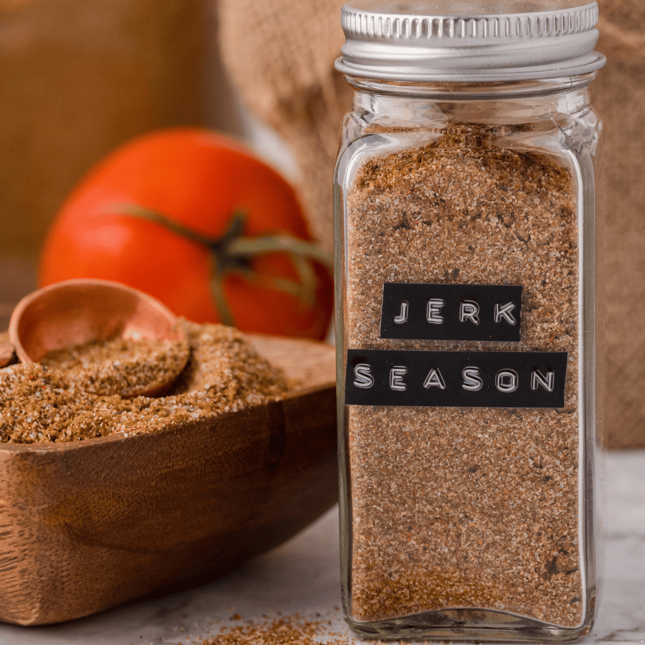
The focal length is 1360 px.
> Need to know how long the black label located at (455, 378) is before moving on.
about 3.5 centimetres
> the black label located at (455, 378) or the red tomato located at (204, 210) nearer to camera
the black label
> Length of the red tomato located at (204, 210)?
about 6.3 centimetres
> What's the span of the green tomato stem located at (238, 255) along its longest direction?
about 5.1 centimetres
